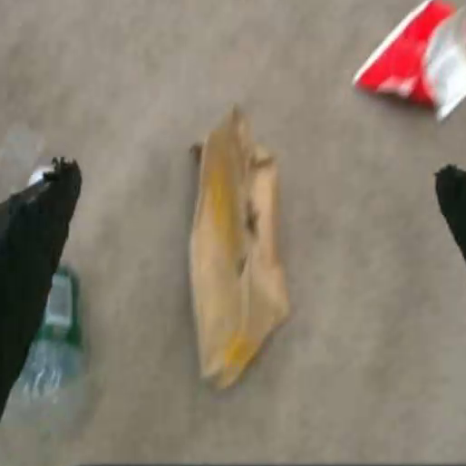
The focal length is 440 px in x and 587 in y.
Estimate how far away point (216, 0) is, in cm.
56.7
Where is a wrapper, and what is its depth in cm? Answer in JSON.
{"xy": [237, 260], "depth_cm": 36.9}
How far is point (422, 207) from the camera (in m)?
0.45
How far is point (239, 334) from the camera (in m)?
0.35
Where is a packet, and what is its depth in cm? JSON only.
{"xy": [424, 56], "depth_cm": 49.9}
